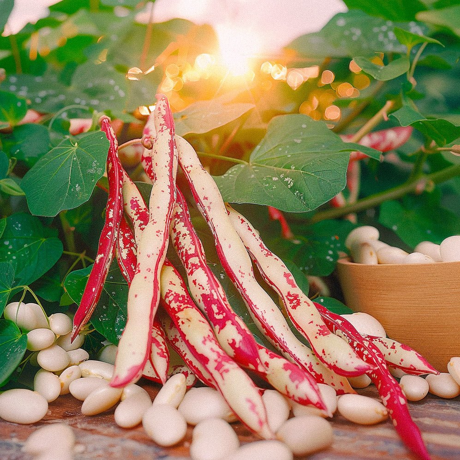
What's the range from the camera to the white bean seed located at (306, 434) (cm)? 21.2 centimeters
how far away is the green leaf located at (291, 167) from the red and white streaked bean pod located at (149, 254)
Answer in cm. 9.8 centimeters
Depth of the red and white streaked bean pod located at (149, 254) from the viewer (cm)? 25.1 centimeters
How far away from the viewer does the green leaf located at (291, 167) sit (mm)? 304 millimeters
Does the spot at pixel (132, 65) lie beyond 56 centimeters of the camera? no
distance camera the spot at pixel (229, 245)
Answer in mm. 267 millimeters
